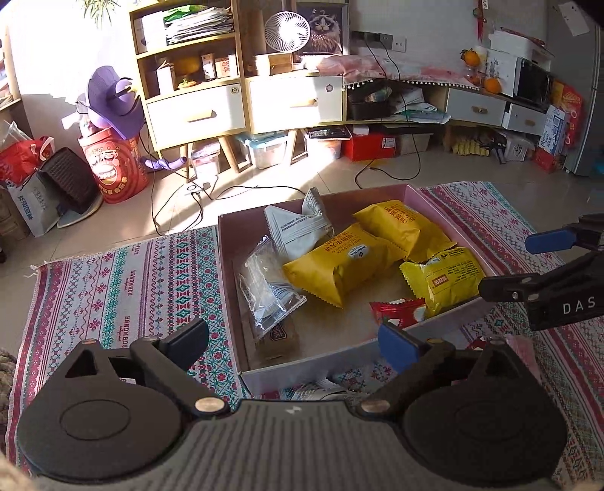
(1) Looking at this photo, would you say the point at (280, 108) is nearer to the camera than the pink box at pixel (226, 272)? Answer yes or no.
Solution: No
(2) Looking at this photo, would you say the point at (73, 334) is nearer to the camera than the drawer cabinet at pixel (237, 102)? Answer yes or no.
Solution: Yes
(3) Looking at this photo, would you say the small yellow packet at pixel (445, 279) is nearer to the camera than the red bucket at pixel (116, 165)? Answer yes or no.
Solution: Yes
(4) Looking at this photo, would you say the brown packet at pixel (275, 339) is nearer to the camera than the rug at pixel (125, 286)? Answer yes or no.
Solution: Yes
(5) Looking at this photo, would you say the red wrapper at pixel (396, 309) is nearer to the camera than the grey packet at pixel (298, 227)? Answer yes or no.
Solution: Yes
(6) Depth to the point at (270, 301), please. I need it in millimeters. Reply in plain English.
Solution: Looking through the camera, the point at (270, 301) is about 219 mm away.
